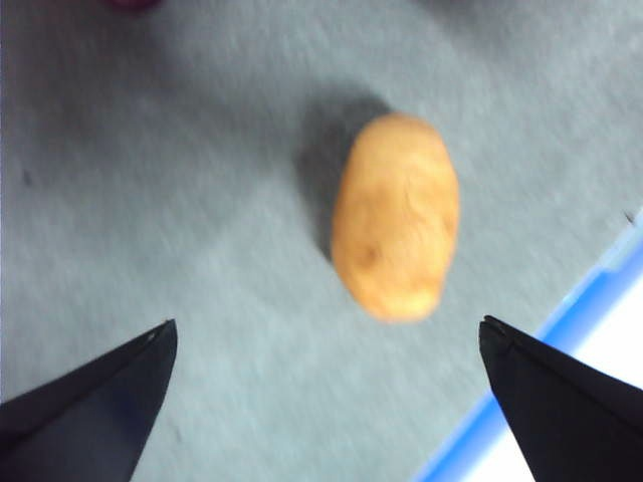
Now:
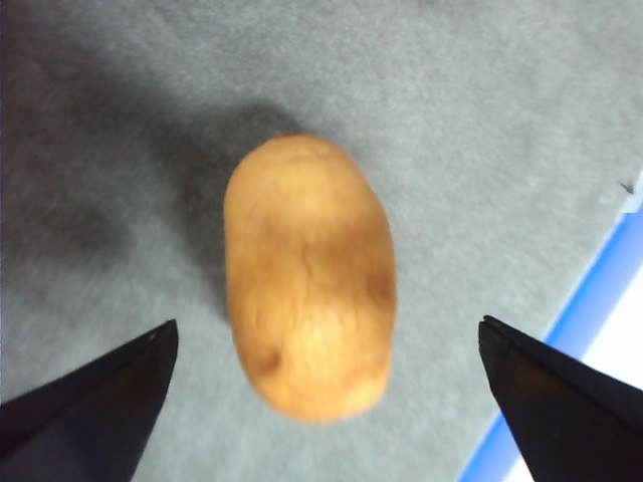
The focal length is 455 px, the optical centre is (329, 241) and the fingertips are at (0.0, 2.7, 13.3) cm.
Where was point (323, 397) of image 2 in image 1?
[395, 294]
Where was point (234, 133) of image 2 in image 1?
[352, 113]
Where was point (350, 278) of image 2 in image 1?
[432, 215]
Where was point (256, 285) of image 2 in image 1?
[369, 203]
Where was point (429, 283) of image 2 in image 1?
[469, 257]
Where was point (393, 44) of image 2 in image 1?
[472, 76]
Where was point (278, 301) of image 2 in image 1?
[382, 216]
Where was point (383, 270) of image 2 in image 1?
[452, 218]
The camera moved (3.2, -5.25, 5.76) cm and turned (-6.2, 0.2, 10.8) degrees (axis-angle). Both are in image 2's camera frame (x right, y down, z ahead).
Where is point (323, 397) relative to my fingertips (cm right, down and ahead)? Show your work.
In image 1: (395, 294)
Lens distortion: small
Corrected for the turn = (395, 294) rotated by (6.2, -0.2, -10.8) degrees = (397, 232)
Shift in y = 232 − 397 = -165 px
Pixels from centre = 232 − 241 = -9 px
Depth = (focal length × move down − pixels from centre × move ahead) ÷ shift = (455 × (-5.25) − (-9) × 5.76) ÷ (-165) = (-2388.75 − (-51.84)) ÷ (-165) = -2336.91 ÷ (-165) = 14.2 cm
Right of the camera = (x − centre x) × depth ÷ focal length = (323 − 329) × 14.2 ÷ 455 = -0.2 cm
Down from the camera = (y − centre y) × depth ÷ focal length = (397 − 241) × 14.2 ÷ 455 = 4.9 cm
From the fingertips = (right, down, depth) − fingertips = (-0.2, 4.9, 14.2) − (0.0, 2.7, 13.3) = (-0.2, 2.2, 0.9) cm
Would the fingertips close on that exact spot? no
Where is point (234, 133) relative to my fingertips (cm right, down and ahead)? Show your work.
In image 1: (352, 113)
Lens distortion: small
Corrected for the turn = (352, 113) rotated by (6.2, -0.2, -10.8) degrees = (321, 56)
Shift in x = 321 − 234 = 87 px
Pixels from centre = 321 − 329 = -8 px
Depth = (focal length × move right − pixels from centre × move ahead) ÷ shift = (455 × 3.2 − (-8) × 5.76) ÷ 87 = (1456 − (-46.08)) ÷ 87 = 1502.08 ÷ 87 = 17.3 cm
Right of the camera = (x − centre x) × depth ÷ focal length = (234 − 329) × 17.3 ÷ 455 = -3.6 cm
Down from the camera = (y − centre y) × depth ÷ focal length = (133 − 241) × 17.3 ÷ 455 = -4.1 cm
From the fingertips = (right, down, depth) − fingertips = (-3.6, -4.1, 17.3) − (0.0, 2.7, 13.3) = (-3.6, -6.8, 4.0) cm
Would the fingertips close on that exact spot? no
